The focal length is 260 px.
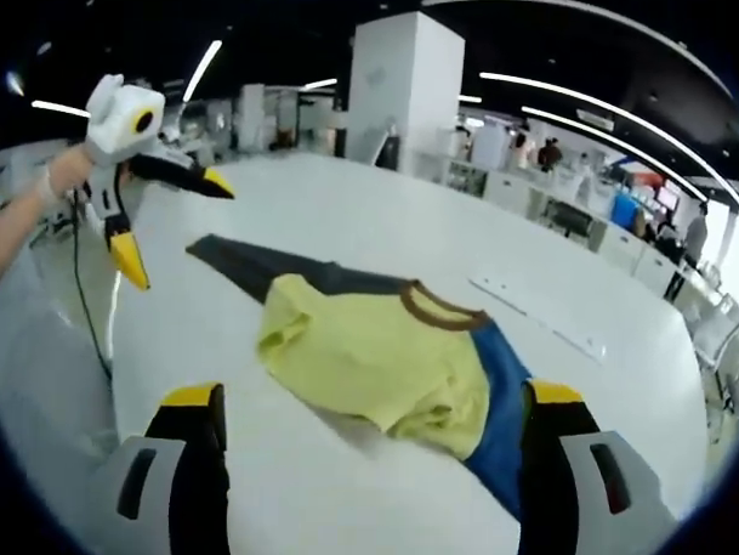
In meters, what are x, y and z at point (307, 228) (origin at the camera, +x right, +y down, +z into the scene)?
(-0.142, -0.111, 0.573)

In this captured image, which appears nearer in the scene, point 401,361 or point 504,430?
point 504,430

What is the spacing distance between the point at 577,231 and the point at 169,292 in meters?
3.409

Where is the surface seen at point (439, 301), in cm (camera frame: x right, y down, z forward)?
(10.8, 3.7, 38.5)

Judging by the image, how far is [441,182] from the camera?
3.219 metres

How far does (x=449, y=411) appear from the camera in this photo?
0.197 meters

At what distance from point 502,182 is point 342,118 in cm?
235.7

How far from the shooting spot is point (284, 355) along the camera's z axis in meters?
0.277

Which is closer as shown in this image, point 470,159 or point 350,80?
point 470,159

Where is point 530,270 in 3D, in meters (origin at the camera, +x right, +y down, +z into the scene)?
(0.367, -0.016, 0.504)

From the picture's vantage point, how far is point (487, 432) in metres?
0.202

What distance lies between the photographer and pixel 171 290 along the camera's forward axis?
34.4cm

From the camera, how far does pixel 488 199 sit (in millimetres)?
2117

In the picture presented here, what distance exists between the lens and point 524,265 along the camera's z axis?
0.521 m

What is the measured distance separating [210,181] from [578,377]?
540mm

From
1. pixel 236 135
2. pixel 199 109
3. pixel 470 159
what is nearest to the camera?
pixel 470 159

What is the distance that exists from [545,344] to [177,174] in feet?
1.745

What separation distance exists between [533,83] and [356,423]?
5.673 metres

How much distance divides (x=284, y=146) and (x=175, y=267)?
725.3 cm

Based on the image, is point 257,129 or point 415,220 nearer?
point 415,220

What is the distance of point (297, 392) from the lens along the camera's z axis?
0.783ft

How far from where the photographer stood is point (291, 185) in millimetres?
905

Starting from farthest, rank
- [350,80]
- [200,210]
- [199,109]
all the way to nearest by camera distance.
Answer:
[199,109] > [350,80] > [200,210]
